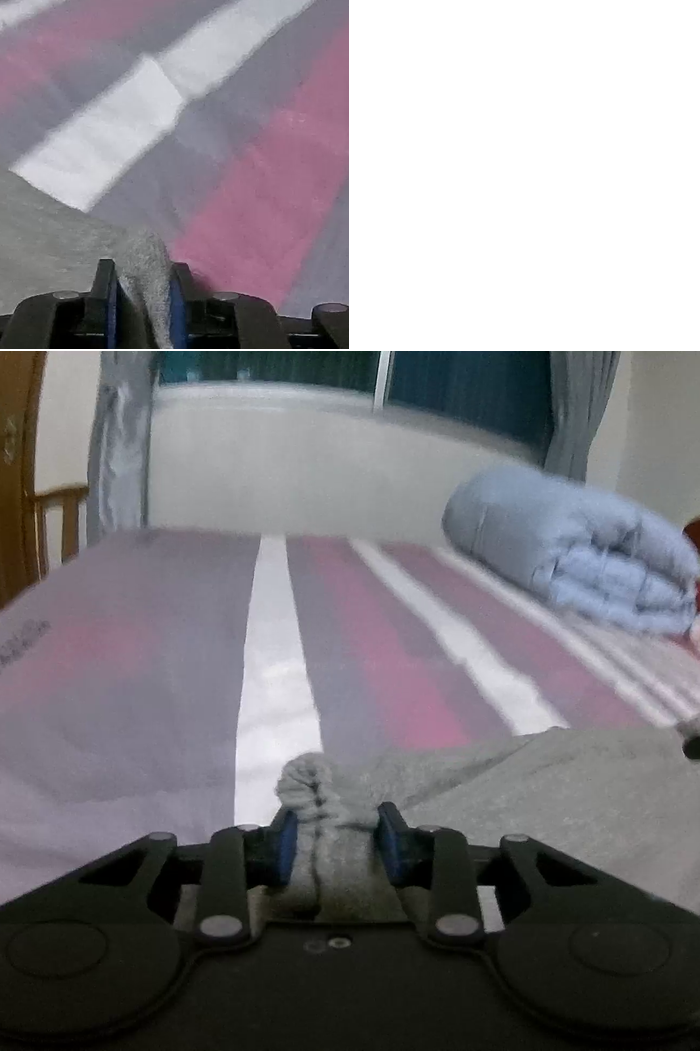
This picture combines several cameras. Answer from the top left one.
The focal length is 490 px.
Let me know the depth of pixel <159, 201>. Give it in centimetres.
22.5

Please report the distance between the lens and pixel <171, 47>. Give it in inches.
13.4

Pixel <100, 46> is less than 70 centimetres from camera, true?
yes

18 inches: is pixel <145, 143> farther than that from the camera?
no

